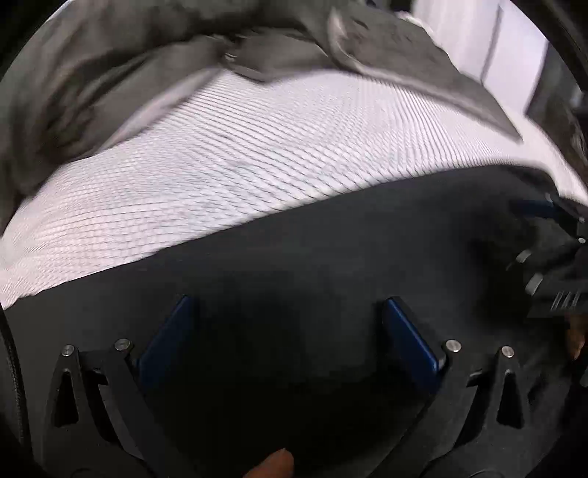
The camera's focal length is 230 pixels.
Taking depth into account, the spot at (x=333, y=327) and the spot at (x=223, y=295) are 0.064 meters apart.
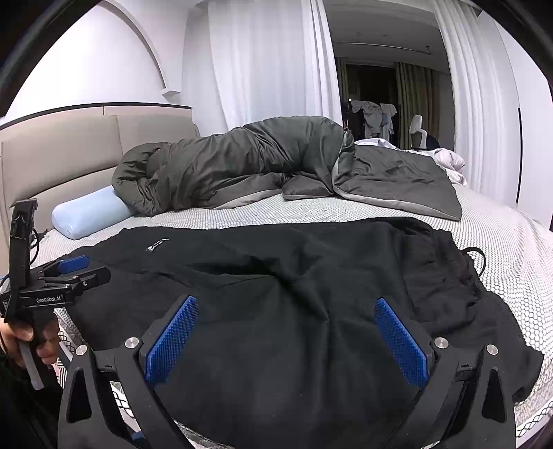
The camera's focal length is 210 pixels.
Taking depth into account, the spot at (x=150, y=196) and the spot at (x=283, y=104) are 1.913 meters apart.
